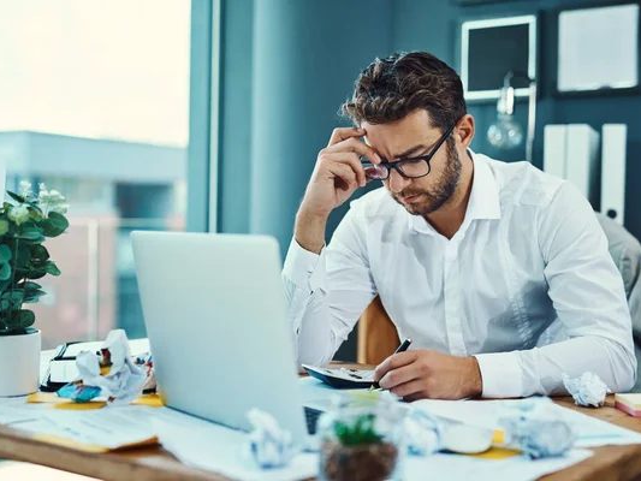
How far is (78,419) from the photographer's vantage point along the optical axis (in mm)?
1152

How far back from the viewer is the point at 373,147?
1.64 meters

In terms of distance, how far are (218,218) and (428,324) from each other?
1836mm

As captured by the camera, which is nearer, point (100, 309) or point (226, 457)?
point (226, 457)

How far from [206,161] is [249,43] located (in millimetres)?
511

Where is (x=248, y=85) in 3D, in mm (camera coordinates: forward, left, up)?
(3381, 293, 629)

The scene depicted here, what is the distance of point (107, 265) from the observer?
3.21m

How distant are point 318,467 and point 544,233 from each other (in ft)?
3.15

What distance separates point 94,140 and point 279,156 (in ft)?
2.45

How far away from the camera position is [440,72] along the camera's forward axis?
5.53 feet

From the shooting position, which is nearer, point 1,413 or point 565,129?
point 1,413

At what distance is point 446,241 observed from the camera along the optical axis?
1.77 meters

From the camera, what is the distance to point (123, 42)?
2929 millimetres

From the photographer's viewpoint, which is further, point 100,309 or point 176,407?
point 100,309

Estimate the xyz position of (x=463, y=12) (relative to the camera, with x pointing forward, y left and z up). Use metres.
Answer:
(3.67, -0.64, 1.01)

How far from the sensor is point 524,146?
3491 mm

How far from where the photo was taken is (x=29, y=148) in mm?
2621

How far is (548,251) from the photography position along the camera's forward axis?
1.63 m

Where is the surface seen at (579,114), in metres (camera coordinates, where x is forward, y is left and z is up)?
(3.39, -1.06, 0.52)

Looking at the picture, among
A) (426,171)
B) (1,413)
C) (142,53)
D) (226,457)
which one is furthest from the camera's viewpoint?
(142,53)

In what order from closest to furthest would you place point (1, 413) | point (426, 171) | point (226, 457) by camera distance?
point (226, 457), point (1, 413), point (426, 171)

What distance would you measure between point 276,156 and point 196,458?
2.48 metres

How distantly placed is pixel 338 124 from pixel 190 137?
61 cm
